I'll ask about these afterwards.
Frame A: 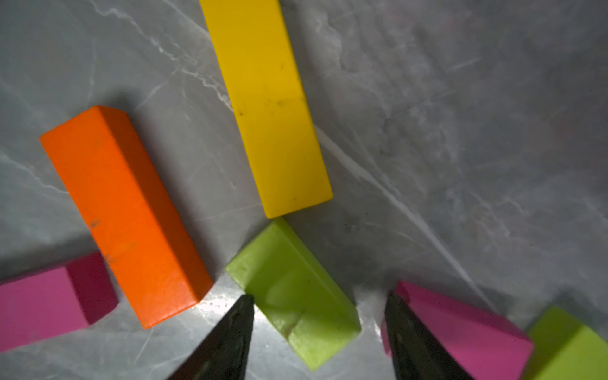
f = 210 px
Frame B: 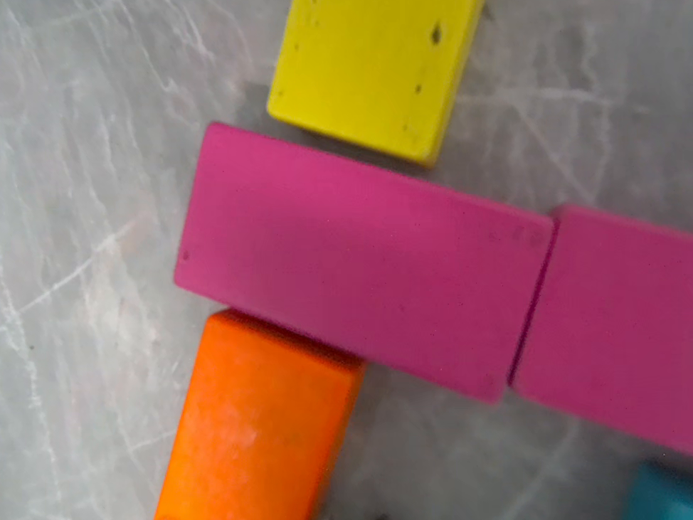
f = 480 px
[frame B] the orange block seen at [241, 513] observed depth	3.4 inches.
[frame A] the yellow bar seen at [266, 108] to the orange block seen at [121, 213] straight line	3.1 inches.
